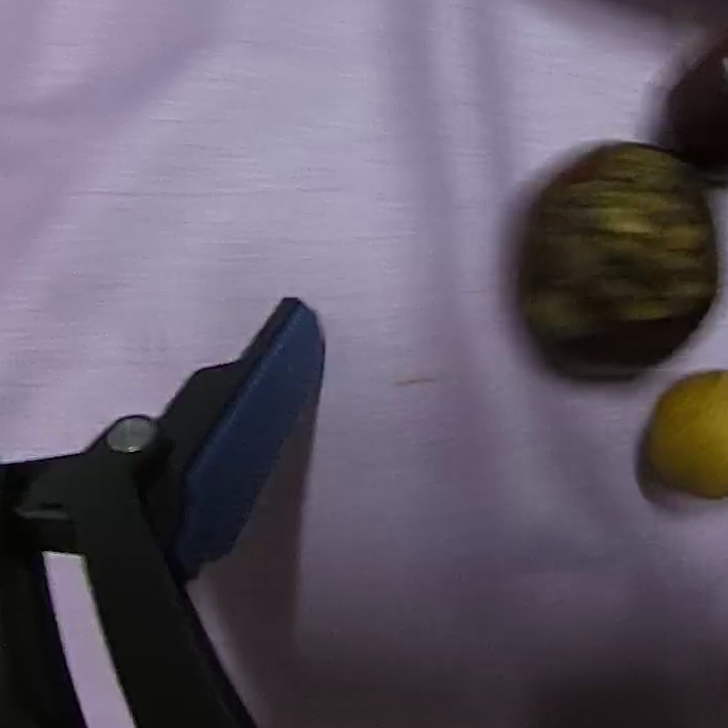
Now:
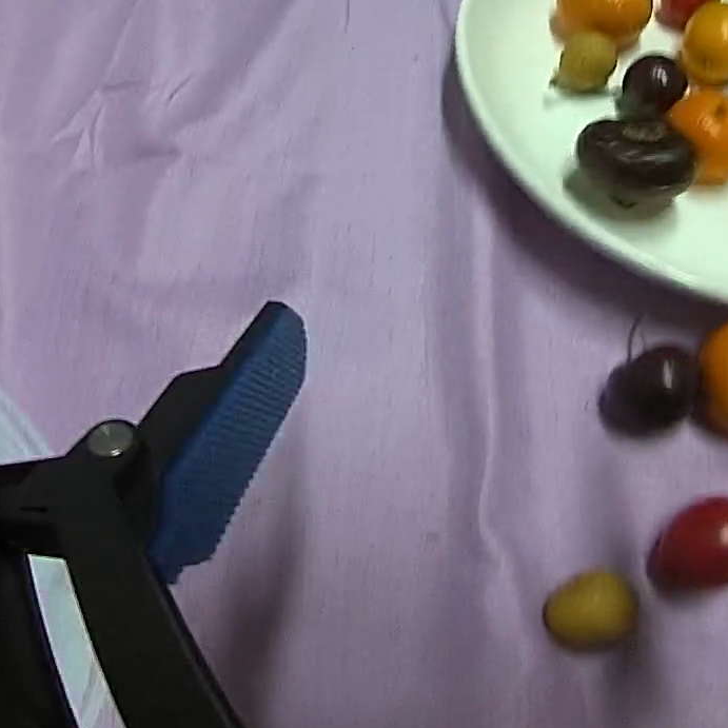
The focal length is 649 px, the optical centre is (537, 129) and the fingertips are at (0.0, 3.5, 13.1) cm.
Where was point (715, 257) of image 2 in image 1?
out of view
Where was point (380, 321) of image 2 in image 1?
[321, 76]
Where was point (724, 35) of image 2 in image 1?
out of view
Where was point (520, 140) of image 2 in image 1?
out of view
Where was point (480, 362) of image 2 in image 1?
[455, 102]
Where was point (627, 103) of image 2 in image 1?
out of view
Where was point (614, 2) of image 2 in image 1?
out of view
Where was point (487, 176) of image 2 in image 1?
out of view
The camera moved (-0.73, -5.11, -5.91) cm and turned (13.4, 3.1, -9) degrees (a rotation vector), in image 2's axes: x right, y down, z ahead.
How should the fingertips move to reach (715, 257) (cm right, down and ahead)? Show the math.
Match in image 1: out of view, so can't triangulate
Depth ≈ 23.9 cm
Right of the camera ≈ 6.8 cm
Down from the camera ≈ 4.9 cm
Offset = (right, down, depth) - fingertips = (6.8, 4.9, 23.9) - (0.0, 3.5, 13.1) = (6.8, 1.4, 10.8) cm
Between the fingers? no
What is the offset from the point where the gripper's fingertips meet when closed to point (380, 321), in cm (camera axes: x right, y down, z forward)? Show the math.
Match in image 1: (321, 76)
Lens distortion: too large to triangulate
Depth ≈ 20.5 cm
Right of the camera ≈ -5.2 cm
Down from the camera ≈ 6.4 cm
Offset = (right, down, depth) - fingertips = (-5.2, 6.4, 20.5) - (0.0, 3.5, 13.1) = (-5.2, 2.9, 7.4) cm
Between the fingers? no
